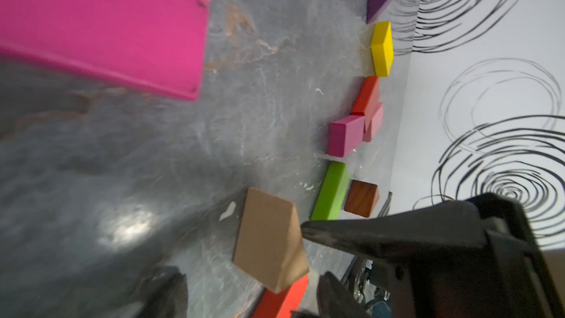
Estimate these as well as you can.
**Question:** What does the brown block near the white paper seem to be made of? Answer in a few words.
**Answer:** It looks like wood.

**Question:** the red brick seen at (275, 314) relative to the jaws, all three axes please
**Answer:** 2 cm to the right, then 6 cm down, then 2 cm forward

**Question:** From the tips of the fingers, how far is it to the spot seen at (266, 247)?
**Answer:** 2 cm

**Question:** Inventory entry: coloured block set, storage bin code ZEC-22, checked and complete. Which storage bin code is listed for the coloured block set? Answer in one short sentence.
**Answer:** The storage bin code is ZEC-22.

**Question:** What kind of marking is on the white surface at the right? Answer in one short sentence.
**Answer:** It has dark, looping scribbles that form swirls and rings.

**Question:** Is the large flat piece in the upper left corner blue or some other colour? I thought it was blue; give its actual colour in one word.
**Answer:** Pink

